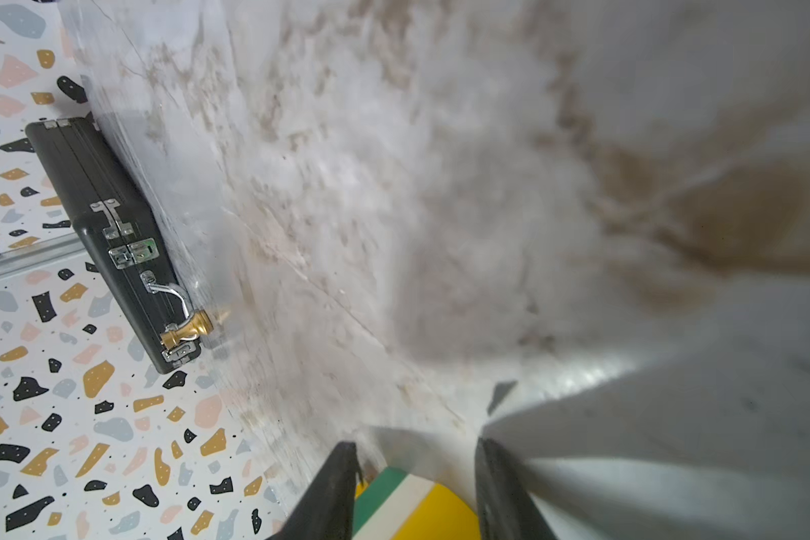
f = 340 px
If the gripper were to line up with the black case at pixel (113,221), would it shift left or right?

I'm going with left.

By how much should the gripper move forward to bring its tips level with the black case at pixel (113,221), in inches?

The black case at pixel (113,221): 10.7 in.

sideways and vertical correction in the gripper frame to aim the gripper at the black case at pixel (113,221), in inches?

It's 12.6 in to the left and 1.3 in down in the gripper's frame.

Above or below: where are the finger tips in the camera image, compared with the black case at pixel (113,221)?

In the camera image, the finger tips are below the black case at pixel (113,221).

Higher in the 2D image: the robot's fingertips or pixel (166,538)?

In the 2D image, the robot's fingertips appear higher than pixel (166,538).

